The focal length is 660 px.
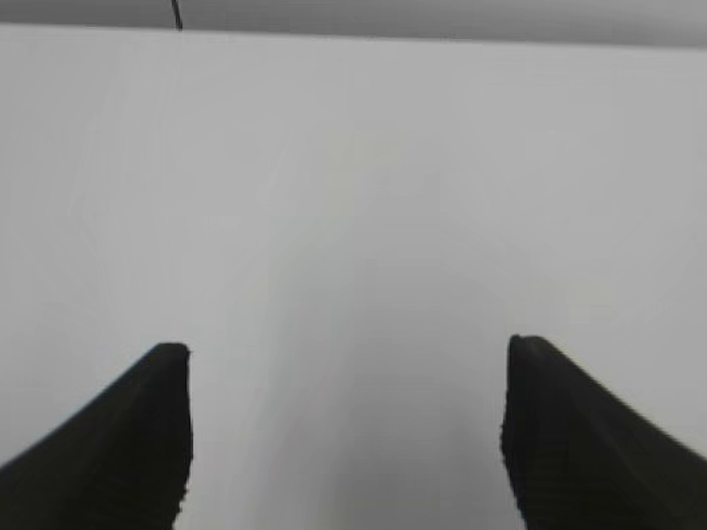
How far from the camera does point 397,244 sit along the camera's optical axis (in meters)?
0.30

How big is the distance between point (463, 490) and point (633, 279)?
0.12m

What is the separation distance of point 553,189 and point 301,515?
191 mm

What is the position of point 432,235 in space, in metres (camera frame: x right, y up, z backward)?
(0.037, 0.014, -0.307)

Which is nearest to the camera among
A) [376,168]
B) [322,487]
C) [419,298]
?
[322,487]

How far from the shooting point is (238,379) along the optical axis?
0.27m

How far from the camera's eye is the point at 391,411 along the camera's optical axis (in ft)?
0.87

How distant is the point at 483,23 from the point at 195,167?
0.21 meters

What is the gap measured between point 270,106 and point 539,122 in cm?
14.1

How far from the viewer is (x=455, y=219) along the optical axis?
31.2cm

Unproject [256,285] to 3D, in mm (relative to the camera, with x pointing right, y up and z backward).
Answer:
(-43, -9, -291)

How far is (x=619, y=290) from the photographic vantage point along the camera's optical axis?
0.29m

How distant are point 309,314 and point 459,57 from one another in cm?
17.8

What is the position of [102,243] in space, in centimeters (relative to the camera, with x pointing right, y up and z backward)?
(-11.3, 1.0, -29.8)

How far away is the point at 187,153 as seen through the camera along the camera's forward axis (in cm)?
32.5

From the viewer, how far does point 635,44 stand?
0.42m

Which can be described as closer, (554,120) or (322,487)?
(322,487)

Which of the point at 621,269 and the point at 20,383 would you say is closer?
the point at 20,383

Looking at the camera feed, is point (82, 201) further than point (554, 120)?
No

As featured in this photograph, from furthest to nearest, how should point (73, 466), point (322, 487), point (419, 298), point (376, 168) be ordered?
point (376, 168)
point (419, 298)
point (322, 487)
point (73, 466)

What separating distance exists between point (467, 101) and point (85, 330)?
22.0cm

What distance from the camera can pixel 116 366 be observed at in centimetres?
26.9

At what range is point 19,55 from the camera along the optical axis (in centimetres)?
35.3
